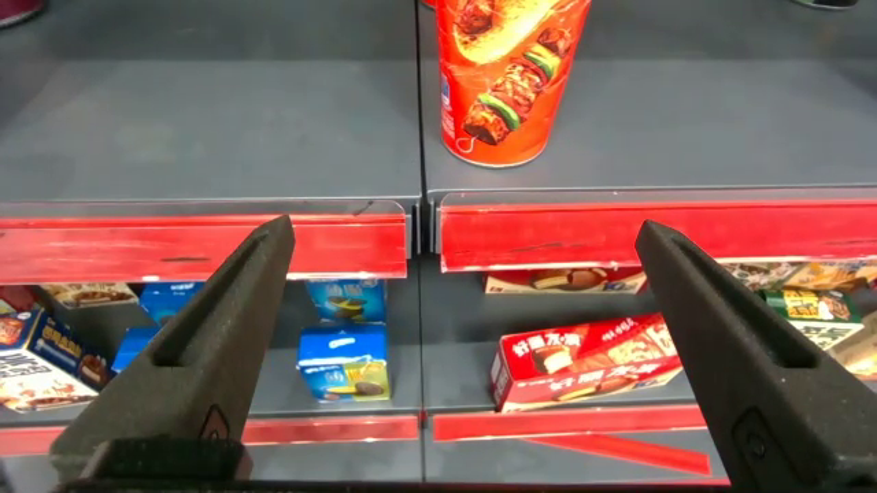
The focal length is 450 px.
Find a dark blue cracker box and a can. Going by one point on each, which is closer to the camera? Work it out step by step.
Dark blue cracker box: pixel (343, 351), depth: about 49.3 cm
Can: pixel (507, 39), depth: about 21.0 cm
Depths: 21.0 < 49.3
Closer: can
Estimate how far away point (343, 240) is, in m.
0.256
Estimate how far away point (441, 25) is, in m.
0.222
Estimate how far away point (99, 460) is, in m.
0.059
